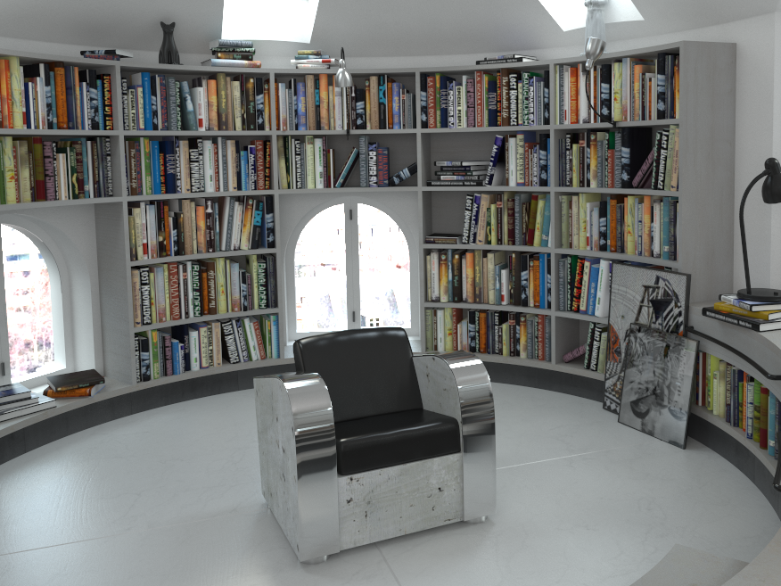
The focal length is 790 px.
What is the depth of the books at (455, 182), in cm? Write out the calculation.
Edge pixels: (426, 183), (484, 182)
Physical size: about 38.7 cm
Size in pixels = sqrt((484 - 426)^2 + (183 - 182)^2) = 58 px
Depth = focal length * physical size / size in pixels = 790 * 38.7 / 58 = 527.1 cm
